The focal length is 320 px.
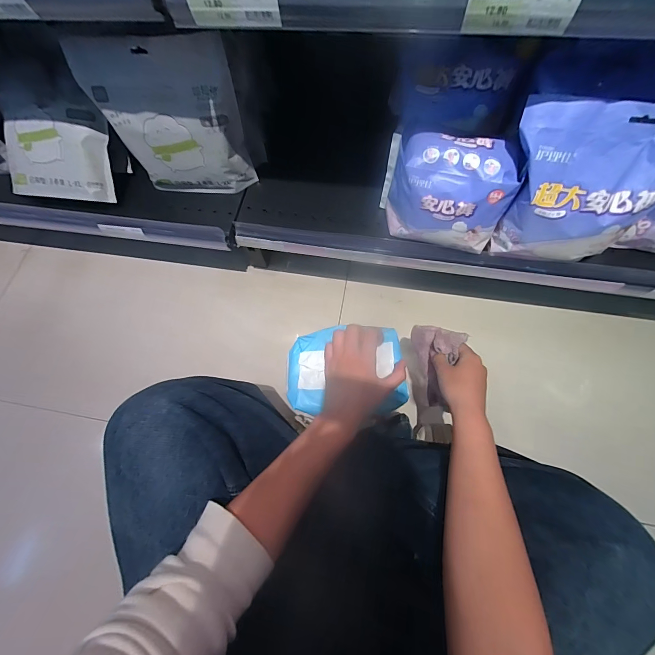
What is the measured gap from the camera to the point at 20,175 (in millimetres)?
588

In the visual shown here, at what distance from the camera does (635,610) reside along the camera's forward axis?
0.268 metres

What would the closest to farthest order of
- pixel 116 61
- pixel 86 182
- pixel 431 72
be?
pixel 116 61 → pixel 431 72 → pixel 86 182

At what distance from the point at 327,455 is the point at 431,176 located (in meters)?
0.383

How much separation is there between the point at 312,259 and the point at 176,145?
337 millimetres

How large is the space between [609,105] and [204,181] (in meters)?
0.585

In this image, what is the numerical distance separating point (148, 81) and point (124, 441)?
496 mm

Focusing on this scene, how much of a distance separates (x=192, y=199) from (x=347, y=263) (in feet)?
1.120

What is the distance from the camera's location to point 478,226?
0.479 meters

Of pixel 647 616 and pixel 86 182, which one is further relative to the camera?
pixel 86 182

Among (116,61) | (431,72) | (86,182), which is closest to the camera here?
(116,61)

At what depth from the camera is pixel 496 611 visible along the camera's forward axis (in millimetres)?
262

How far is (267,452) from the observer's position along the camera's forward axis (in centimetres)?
39.5

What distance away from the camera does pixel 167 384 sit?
37.8 centimetres

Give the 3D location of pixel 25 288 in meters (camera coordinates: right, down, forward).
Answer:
(-0.708, -0.091, 0.755)

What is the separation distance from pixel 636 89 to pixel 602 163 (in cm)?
12.4

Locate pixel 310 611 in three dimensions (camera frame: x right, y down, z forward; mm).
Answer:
(-17, 282, 320)

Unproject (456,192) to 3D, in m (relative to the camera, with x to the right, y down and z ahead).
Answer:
(0.175, -0.183, 0.436)

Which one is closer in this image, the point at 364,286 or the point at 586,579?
the point at 586,579

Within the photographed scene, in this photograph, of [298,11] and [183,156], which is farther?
[183,156]

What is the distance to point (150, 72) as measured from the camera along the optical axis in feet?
1.505

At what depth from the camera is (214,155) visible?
0.540 m

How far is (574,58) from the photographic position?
427 millimetres
